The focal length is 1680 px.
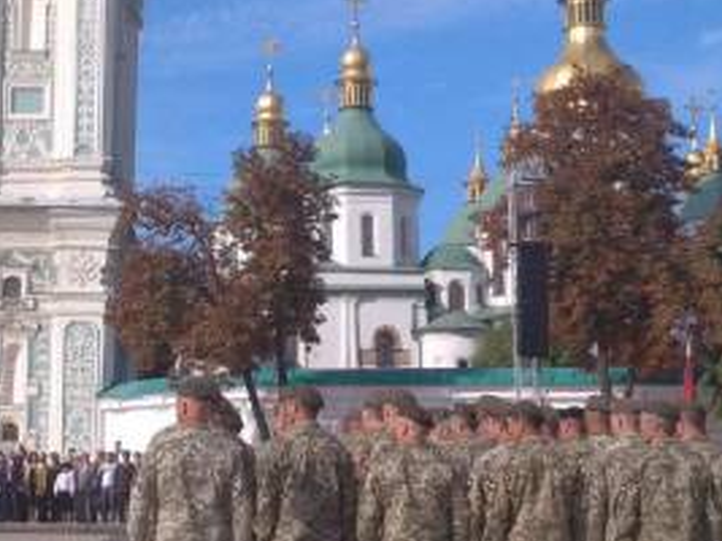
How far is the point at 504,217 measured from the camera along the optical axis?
39.9 metres

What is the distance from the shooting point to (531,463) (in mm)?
10467

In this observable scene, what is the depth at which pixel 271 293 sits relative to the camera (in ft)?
118

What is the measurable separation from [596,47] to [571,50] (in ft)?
3.18

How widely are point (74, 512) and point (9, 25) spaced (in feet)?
39.4

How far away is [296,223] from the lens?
36.2 m

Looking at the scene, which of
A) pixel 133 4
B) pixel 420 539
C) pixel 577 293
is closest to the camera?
pixel 420 539

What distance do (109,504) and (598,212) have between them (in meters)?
11.6

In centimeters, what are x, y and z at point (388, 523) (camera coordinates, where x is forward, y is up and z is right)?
(1020, -150, 15)

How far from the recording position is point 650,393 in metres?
38.5

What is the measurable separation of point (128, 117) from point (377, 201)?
29.5 m

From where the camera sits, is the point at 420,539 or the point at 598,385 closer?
the point at 420,539

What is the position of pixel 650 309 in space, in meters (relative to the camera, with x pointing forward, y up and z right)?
(34.94, -0.76, 5.79)

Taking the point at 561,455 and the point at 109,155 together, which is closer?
the point at 561,455

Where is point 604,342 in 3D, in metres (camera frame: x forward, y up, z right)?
(35.03, -1.43, 4.89)

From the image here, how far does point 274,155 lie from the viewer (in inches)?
1461

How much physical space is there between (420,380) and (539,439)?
1124 inches

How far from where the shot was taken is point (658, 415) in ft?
36.0

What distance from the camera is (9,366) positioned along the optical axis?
124 ft

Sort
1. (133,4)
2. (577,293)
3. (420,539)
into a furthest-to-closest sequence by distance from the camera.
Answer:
1. (133,4)
2. (577,293)
3. (420,539)

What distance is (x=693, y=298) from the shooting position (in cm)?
3442

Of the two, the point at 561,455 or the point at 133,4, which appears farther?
the point at 133,4

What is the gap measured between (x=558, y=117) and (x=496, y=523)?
84.1ft
